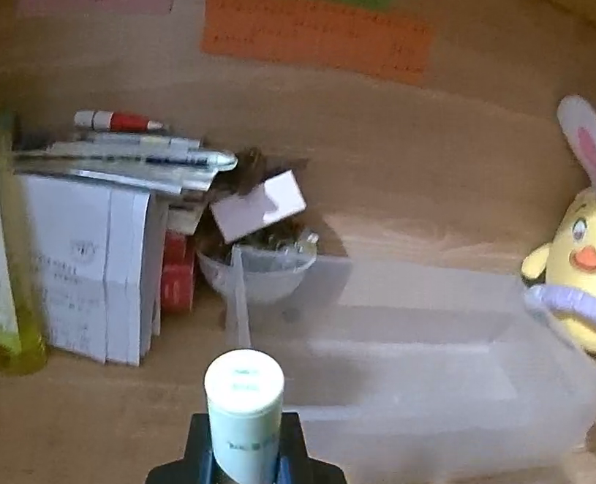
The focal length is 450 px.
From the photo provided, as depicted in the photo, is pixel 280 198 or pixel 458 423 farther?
pixel 280 198

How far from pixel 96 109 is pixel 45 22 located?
103mm

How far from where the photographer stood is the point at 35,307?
0.284 m

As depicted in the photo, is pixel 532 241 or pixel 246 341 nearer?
pixel 246 341

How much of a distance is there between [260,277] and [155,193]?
0.108 m

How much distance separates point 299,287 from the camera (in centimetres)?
35.0

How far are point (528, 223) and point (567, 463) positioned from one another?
297 mm

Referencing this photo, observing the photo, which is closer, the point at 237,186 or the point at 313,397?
the point at 313,397

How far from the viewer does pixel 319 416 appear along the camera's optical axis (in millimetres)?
196

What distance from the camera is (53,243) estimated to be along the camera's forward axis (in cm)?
26.7

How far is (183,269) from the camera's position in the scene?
34.4 cm

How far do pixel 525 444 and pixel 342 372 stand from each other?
152mm

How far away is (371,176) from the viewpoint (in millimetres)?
447

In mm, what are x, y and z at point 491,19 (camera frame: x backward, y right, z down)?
(-389, 200, -232)

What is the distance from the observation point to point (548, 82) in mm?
422

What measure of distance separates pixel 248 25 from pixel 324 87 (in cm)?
9.0

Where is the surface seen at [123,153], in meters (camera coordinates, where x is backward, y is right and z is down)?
(-0.305, -0.123, -0.068)

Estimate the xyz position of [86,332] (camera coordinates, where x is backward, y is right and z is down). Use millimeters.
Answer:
(-293, -152, 62)

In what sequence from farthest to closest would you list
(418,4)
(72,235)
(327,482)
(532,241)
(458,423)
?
(532,241)
(418,4)
(72,235)
(458,423)
(327,482)

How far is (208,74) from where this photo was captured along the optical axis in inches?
15.12

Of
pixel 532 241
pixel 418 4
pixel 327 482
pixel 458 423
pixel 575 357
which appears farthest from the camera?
pixel 532 241

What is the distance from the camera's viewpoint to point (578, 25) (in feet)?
1.289

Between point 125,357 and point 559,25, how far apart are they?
21.24 inches
